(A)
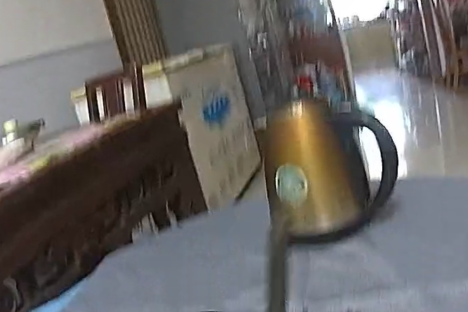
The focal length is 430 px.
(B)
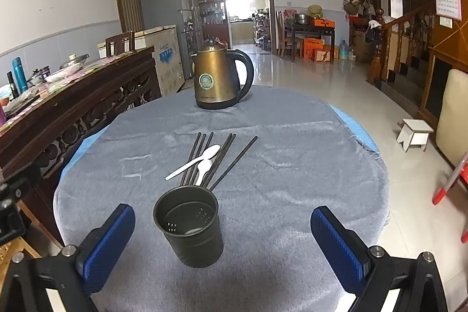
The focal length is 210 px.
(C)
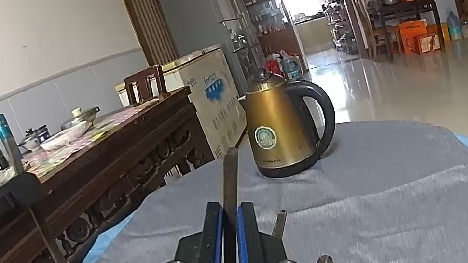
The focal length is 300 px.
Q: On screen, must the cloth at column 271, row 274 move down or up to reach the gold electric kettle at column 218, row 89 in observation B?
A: Up
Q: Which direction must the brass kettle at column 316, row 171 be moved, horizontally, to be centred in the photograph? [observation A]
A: Left
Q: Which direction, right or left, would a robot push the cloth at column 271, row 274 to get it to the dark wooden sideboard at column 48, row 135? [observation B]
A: Left
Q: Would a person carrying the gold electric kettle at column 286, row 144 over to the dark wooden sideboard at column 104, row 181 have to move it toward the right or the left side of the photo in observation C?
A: Left
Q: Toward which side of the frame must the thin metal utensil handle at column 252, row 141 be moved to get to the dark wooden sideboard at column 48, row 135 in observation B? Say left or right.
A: Left
